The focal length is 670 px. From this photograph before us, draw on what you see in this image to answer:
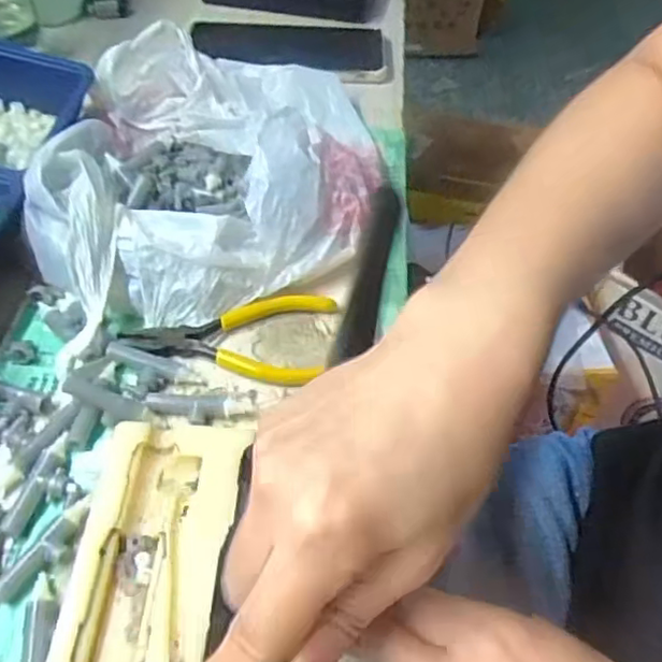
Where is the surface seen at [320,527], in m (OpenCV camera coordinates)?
(-0.003, 0.051, 0.172)

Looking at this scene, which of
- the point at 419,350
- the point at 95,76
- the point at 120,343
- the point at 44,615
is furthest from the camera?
the point at 95,76

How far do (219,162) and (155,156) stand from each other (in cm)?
4.3

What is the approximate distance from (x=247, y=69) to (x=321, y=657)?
0.42 m

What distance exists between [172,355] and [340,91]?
0.835 feet

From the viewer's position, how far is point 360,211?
377 millimetres

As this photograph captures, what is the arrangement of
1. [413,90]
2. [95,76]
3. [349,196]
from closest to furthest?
1. [349,196]
2. [95,76]
3. [413,90]

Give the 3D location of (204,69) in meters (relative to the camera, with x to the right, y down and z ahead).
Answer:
(-0.085, -0.177, 0.451)

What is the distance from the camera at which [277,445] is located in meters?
0.20

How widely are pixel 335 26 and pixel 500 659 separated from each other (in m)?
0.52

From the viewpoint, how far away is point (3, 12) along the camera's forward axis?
0.51m

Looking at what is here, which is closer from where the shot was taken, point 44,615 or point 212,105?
point 44,615

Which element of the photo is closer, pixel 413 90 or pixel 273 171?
pixel 273 171

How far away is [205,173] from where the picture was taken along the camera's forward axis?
1.412 ft

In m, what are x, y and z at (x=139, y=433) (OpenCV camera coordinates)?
(-0.084, 0.045, 0.291)

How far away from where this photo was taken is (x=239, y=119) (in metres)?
0.44

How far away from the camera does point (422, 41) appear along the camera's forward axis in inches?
74.50

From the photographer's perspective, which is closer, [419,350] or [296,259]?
[419,350]

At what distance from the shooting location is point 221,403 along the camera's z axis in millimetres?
317

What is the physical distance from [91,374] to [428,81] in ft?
5.67

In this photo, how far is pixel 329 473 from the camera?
0.594ft

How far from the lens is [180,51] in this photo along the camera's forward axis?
455 mm
